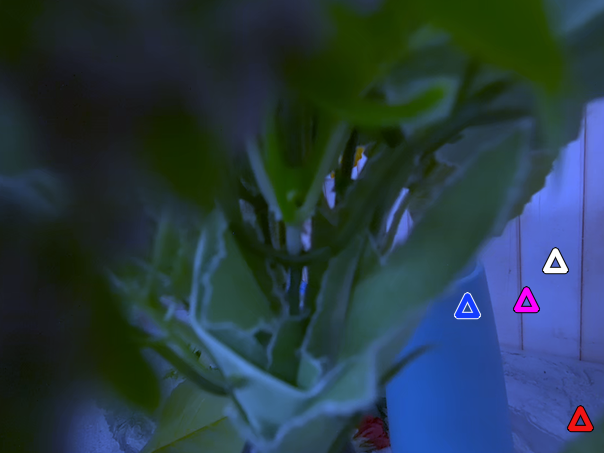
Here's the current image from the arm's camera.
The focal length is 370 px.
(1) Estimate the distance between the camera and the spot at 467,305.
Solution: around 23.8 cm
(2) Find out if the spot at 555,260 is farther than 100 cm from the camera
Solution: no
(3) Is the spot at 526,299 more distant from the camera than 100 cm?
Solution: no
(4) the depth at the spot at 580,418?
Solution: around 38.3 cm
